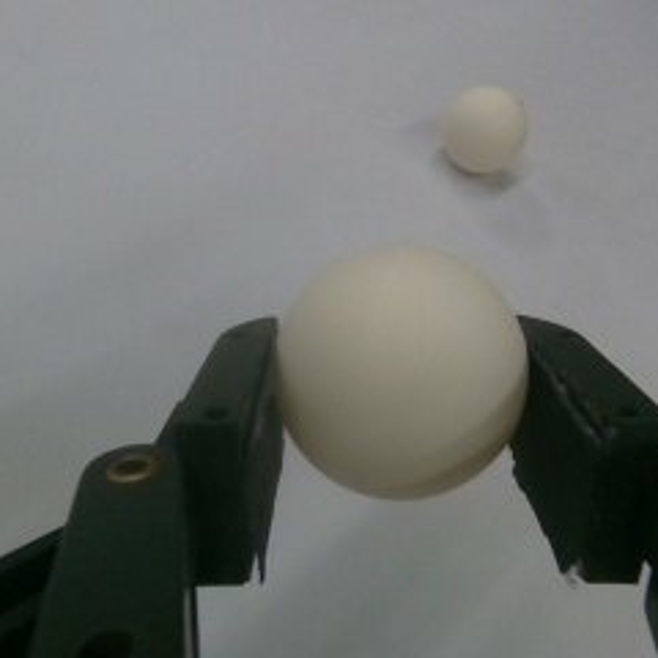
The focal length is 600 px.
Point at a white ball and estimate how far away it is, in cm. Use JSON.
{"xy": [483, 124], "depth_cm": 26.3}
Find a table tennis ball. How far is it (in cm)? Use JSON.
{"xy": [398, 341], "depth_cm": 6.9}
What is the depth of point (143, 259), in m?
0.22
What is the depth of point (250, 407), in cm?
8.0
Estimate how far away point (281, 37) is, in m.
0.33
